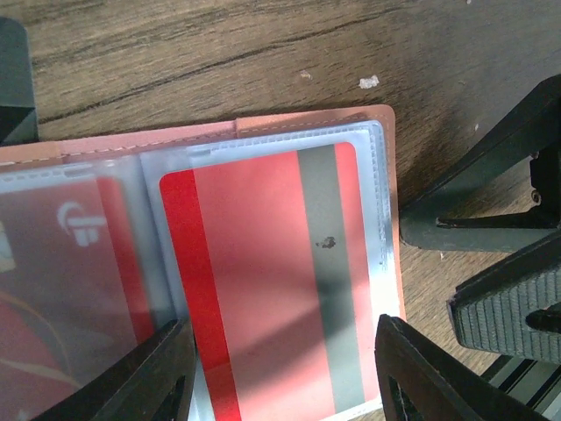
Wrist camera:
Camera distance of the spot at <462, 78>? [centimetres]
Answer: 13.9 cm.
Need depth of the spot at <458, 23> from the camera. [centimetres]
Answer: 13.4 cm.
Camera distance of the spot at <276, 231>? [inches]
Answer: 3.8 in.
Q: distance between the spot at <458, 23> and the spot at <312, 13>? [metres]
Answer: 0.068 m.
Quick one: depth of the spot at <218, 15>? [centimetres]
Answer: 9.3 cm.
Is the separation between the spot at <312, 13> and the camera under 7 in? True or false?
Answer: True.
